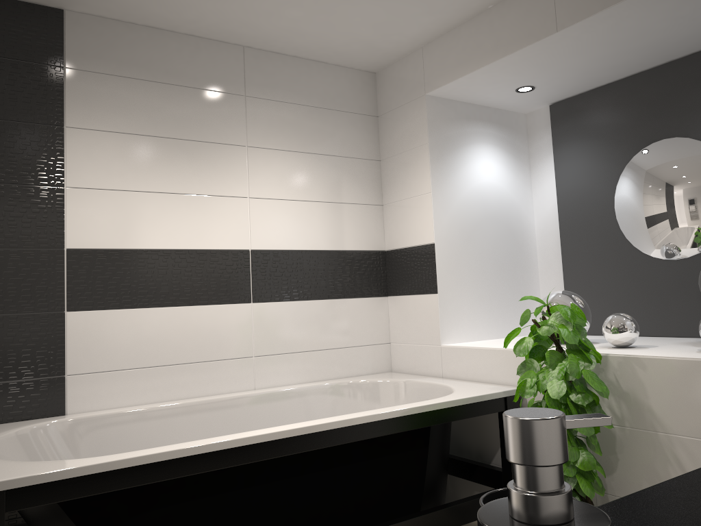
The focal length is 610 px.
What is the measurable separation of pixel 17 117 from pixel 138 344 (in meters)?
1.14

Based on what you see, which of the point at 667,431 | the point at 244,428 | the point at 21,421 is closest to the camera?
the point at 667,431

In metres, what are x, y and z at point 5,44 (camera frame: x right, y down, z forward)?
(-1.52, -0.88, 2.67)

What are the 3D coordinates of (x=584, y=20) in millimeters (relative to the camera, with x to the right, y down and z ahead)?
(994, -944, 2572)

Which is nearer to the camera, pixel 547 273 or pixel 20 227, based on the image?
pixel 20 227

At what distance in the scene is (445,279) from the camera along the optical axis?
3353mm

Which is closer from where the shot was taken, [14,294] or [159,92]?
[14,294]

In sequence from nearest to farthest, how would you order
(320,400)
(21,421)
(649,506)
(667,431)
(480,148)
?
1. (649,506)
2. (667,431)
3. (21,421)
4. (320,400)
5. (480,148)

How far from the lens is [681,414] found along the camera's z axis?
221 cm

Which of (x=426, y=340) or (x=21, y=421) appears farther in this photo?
(x=426, y=340)

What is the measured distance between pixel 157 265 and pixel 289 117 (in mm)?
1124

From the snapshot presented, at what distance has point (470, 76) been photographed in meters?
3.17

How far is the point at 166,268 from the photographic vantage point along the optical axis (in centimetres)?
296

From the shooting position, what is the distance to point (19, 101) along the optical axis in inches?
105

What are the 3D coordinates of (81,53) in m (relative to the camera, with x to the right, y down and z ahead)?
(-1.26, -0.89, 2.84)

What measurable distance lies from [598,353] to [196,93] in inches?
89.6

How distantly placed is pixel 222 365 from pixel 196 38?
5.56ft

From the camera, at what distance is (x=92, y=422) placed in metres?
2.62

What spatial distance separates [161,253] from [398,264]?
1.37m

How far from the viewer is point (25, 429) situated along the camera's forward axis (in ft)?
7.94

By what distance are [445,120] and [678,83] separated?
1.19 meters

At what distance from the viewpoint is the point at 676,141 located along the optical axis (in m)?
3.05

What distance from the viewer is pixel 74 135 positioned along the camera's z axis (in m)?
2.79
